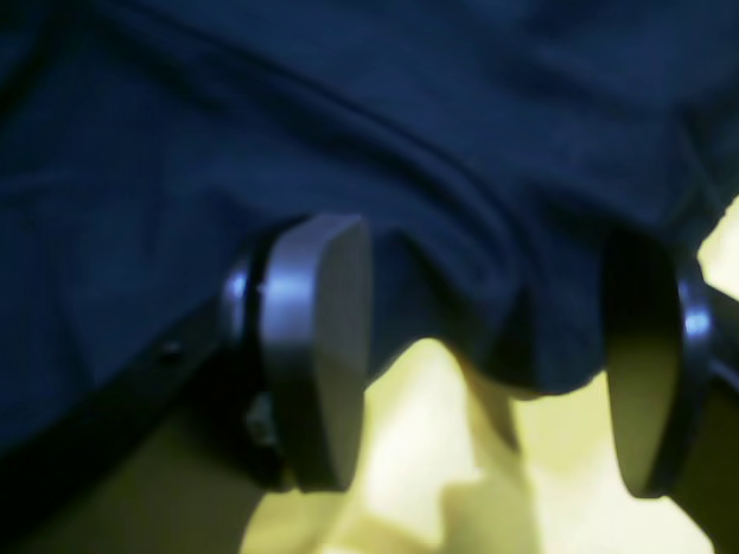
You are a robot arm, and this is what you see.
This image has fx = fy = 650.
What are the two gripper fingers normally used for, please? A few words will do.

Grasping and holding objects

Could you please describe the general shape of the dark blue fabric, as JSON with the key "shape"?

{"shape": "irregular, with soft folds"}

what is the distance from camera to the surface at column 282, row 184 minus the distance to the surface at column 198, row 452
In millimeters, please. Leave out the unit.

86

The surface at column 661, row 457 or the surface at column 584, row 169, farther from camera?

surface at column 584, row 169

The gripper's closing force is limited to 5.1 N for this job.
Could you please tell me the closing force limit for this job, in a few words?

5.1 N

Tell me the distance from the viewpoint to the surface at column 580, row 415. In millimeters, please. Leave out the unit.

198

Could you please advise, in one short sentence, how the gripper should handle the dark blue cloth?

Please pinch a raised fold gently and lift slowly so the cloth doesn't snag or slip.

